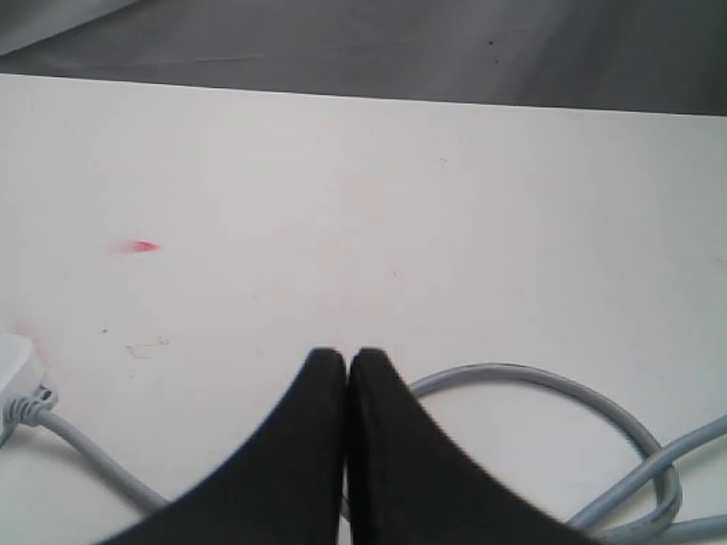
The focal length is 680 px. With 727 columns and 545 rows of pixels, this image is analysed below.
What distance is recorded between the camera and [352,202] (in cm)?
51.3

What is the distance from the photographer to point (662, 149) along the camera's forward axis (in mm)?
598

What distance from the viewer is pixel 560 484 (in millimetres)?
321

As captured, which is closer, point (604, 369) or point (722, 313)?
point (604, 369)

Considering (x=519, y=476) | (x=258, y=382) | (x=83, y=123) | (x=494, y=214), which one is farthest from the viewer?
(x=83, y=123)

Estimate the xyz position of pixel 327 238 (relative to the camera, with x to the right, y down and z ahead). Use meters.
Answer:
(-0.025, -0.024, 0.473)

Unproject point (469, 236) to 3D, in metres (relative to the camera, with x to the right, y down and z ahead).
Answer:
(0.075, -0.025, 0.481)

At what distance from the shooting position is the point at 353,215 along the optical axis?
1.630 ft

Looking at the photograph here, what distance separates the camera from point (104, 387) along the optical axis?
356 millimetres

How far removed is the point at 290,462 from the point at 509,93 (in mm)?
1192

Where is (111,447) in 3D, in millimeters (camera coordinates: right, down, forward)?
(-120, 83, 326)

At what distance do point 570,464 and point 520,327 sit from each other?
9.5 centimetres

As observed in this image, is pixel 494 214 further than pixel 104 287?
Yes

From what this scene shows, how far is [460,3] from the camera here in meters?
1.114

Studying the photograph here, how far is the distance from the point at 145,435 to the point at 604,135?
0.476 metres

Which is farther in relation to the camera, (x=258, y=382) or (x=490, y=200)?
(x=490, y=200)

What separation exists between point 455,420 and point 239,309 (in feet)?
0.475

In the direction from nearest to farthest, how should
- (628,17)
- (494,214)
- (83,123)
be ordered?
(494,214), (83,123), (628,17)

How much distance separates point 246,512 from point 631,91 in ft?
4.101

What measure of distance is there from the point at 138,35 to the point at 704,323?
41.91 inches

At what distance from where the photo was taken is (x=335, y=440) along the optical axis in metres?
0.089

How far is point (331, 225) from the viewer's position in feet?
1.594

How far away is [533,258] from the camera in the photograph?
46.2cm
